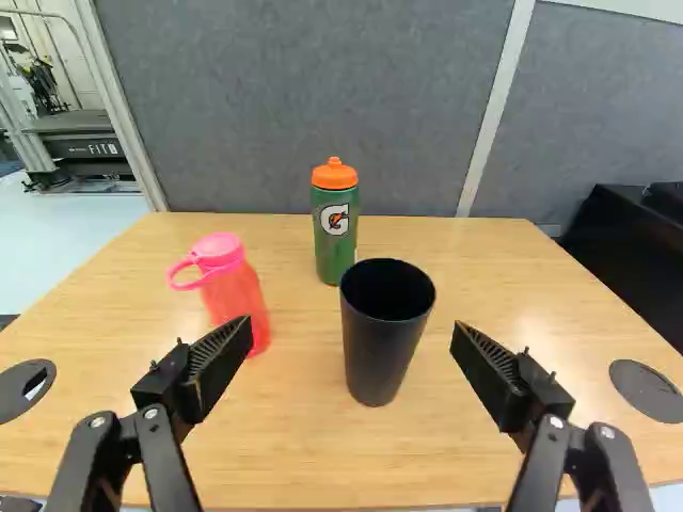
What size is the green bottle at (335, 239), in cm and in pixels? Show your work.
Real span ≈ 22.2 cm
Opposite edges: (335, 157), (335, 285)
Span in pixels = 285 − 157 = 128 px
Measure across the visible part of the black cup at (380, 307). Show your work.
Real span ≈ 16.5 cm
Opposite edges: (349, 389), (399, 260)
Span in pixels = √((399 − 349)² + (389 − 260)²) = 138 px
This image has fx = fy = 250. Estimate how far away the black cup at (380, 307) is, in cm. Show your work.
Distance from the camera = focal length × real span ÷ span in pixels = 250 × 16.5 ÷ 138 = 29.9 cm
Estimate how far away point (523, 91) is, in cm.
57.3
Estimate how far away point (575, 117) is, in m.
0.60
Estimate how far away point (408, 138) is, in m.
0.63
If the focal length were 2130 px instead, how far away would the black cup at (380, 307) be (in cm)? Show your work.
Distance from the camera = focal length × real span ÷ span in pixels = 2130 × 16.5 ÷ 138 = 254.7 cm
